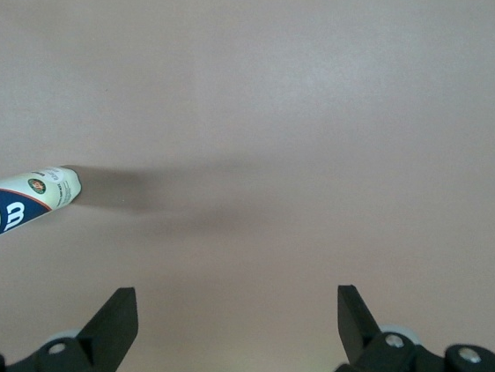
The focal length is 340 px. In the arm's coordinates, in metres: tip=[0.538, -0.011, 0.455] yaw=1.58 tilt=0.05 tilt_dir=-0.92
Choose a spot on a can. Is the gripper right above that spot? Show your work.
Can: at (8, 202)
Going straight down, the gripper lands at: (261, 163)
Gap right in the image ≈ -0.333 m
Gap up in the image ≈ -0.024 m
Image right, in the arm's axes = (cos(yaw), sin(yaw)) = (cos(1.58), sin(1.58)) = (-0.009, 1.000)
Image up, in the arm's axes = (-sin(yaw), cos(yaw)) = (-1.000, -0.009)
Move = gap right × image right + gap up × image up = -0.333 × (-0.009, 1.000) + (-0.024) × (-1.000, -0.009) = (0.027, -0.333) m
New position = tip + move = (0.538, -0.011) + (0.027, -0.333) = (0.565, -0.344) m
Length of the move = √(0.027² + (-0.333)²) = 0.334 m
Lined up (within 0.02 m)? 0.334 ≥ 0.02, so no
